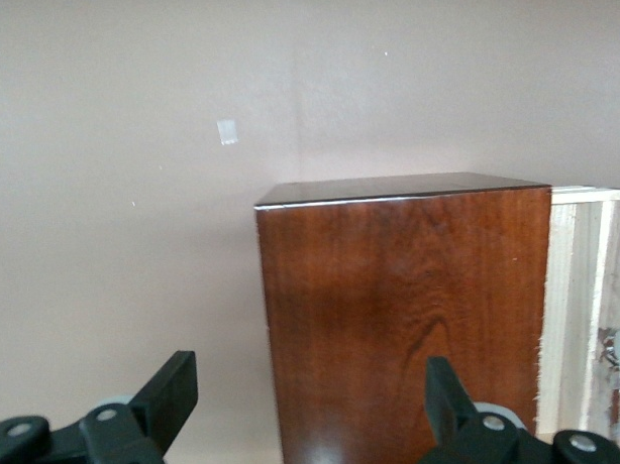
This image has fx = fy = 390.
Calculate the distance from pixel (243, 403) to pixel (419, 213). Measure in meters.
~0.442m

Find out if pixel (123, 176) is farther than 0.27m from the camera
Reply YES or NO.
YES

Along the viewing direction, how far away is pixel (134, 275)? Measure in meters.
~0.569m

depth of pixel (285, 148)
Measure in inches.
~21.1in

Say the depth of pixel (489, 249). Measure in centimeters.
~33.6cm

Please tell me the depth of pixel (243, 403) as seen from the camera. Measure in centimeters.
~60.5cm

